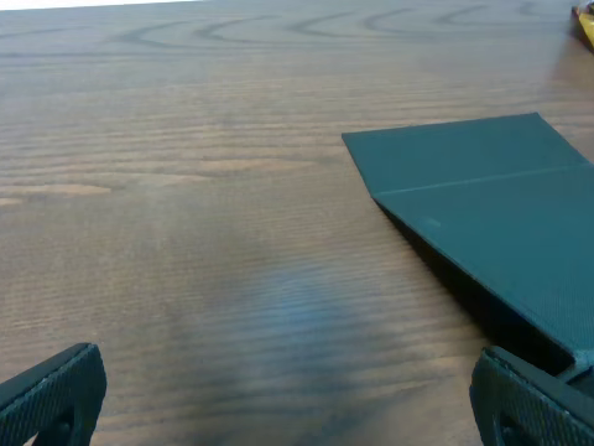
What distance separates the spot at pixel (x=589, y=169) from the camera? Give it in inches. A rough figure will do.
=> 13 in from the camera.
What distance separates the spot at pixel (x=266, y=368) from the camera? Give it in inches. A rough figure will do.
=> 9 in from the camera.
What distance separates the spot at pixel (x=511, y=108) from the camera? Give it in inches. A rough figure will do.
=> 16 in from the camera.
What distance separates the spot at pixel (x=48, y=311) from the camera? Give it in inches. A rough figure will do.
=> 9 in from the camera.
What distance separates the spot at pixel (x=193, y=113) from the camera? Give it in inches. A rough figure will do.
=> 14 in from the camera.
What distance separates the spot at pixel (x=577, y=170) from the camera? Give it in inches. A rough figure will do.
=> 13 in from the camera.
